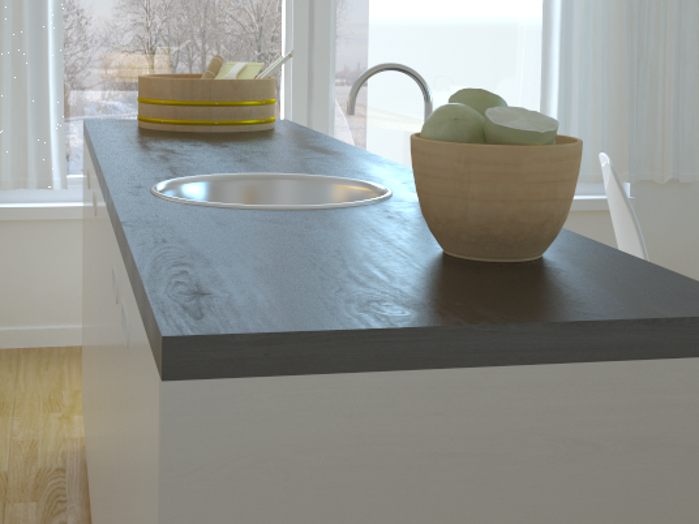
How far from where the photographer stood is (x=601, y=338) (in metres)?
1.12

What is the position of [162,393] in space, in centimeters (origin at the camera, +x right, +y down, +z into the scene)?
(-16, 11, 102)

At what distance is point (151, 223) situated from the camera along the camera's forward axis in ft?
5.16

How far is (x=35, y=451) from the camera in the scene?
11.0 ft

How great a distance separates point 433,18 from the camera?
465cm

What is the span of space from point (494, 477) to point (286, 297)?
0.26m

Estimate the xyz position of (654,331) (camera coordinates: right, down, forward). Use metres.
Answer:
(0.29, 0.06, 1.13)

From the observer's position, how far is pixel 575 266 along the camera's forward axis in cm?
136

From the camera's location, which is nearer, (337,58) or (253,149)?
(253,149)

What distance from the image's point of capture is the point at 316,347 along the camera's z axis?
1.05 metres

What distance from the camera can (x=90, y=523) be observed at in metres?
2.92

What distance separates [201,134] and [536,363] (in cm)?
189

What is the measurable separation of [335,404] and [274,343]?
3.2 inches

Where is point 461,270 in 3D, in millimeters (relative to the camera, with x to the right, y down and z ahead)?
(125, 8, 1322)

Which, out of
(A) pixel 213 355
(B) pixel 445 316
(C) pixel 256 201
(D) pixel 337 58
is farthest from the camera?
(D) pixel 337 58

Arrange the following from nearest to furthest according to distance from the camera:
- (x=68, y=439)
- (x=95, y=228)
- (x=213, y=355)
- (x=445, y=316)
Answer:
(x=213, y=355) < (x=445, y=316) < (x=95, y=228) < (x=68, y=439)

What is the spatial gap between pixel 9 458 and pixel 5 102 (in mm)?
1394

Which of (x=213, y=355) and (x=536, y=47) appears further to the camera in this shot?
(x=536, y=47)

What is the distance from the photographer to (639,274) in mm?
1329

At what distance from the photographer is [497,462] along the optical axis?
3.67 ft

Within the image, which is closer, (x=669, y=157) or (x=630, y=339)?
(x=630, y=339)

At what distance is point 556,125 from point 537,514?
0.44m

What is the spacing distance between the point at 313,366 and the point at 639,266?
1.62 feet
